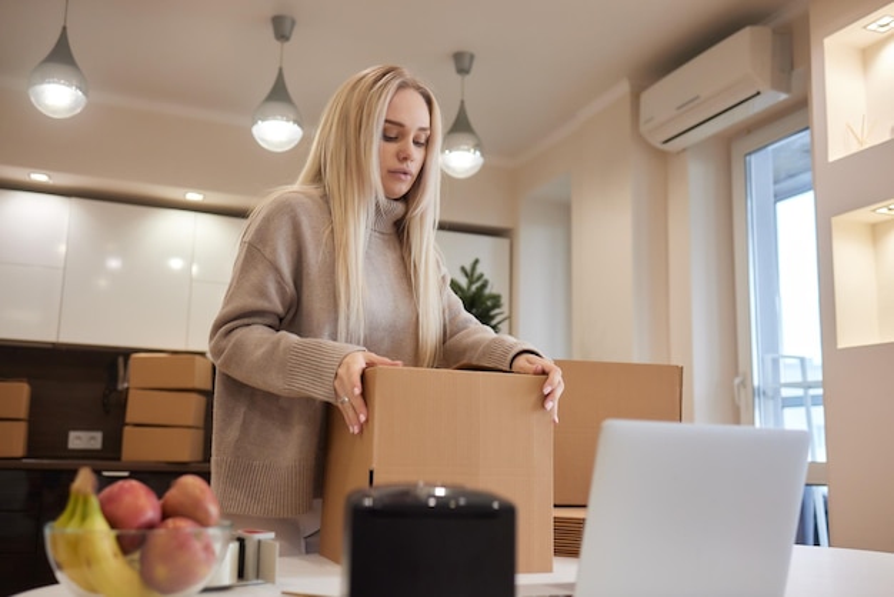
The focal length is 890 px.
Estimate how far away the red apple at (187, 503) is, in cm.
66.2
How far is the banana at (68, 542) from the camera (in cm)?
62.6
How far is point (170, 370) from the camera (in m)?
3.691
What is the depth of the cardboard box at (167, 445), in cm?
368.0
